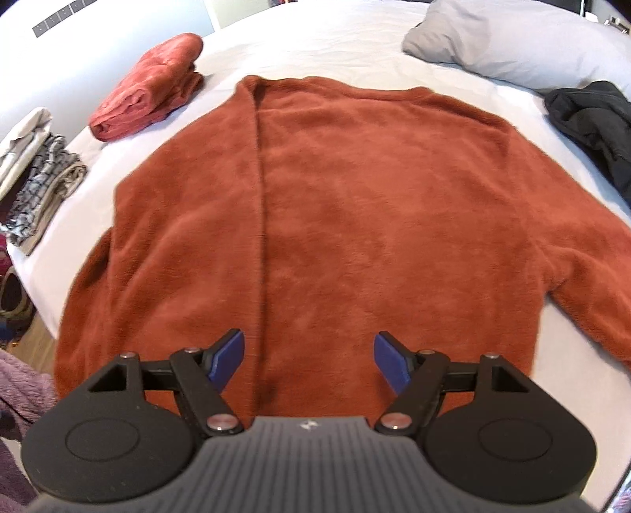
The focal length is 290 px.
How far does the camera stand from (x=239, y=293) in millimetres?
230

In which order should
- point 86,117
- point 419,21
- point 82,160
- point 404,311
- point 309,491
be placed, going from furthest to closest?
point 86,117
point 419,21
point 82,160
point 404,311
point 309,491

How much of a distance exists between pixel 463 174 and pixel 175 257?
0.292 metres

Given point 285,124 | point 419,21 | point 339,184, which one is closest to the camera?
point 339,184

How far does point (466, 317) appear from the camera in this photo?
0.187 metres

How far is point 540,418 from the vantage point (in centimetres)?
4.6

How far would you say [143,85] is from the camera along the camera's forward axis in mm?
367

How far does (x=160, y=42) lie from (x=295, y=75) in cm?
160.7

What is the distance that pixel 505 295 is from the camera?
186mm

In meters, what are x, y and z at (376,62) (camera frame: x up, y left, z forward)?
(0.395, -0.119, 0.465)

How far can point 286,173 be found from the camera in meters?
0.293

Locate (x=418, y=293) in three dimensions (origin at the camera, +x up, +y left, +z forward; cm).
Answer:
(-2.0, -7.5, 20.4)

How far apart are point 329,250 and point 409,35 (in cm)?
56.9

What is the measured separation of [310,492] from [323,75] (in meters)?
0.557

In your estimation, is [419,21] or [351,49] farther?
[419,21]

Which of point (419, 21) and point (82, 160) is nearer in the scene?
point (82, 160)

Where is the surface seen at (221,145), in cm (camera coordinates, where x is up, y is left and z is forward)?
(14.1, 11.1, 31.6)

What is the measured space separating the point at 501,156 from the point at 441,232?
0.496ft

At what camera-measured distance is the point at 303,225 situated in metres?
0.255

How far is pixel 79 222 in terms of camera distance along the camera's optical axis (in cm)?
35.8

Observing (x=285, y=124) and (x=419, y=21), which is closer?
(x=285, y=124)

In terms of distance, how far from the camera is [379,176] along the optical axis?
0.875 feet

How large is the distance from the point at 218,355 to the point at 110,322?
0.221 m
